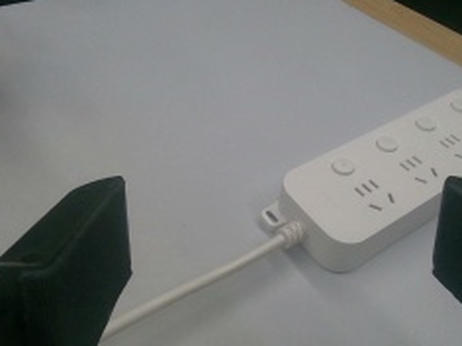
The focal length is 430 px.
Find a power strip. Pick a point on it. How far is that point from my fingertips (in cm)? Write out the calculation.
Where the fingertips would meet: pixel (267, 198), depth: about 11.2 cm
Power strip: pixel (361, 196), depth: about 26.6 cm
Ahead = object depth - fingertip depth = 26.6 - 11.2 = 15.4 cm
Right of the fingertips: about 7.0 cm
Down from the fingertips: about 0.8 cm
Total distance = sqrt(ahead^2 + right^2 + down^2) = sqrt(15.4^2 + 7.0^2 + 0.8^2) = 16.9 cm
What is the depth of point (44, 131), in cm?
34.6
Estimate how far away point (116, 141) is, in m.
0.34
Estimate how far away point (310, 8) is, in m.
0.52
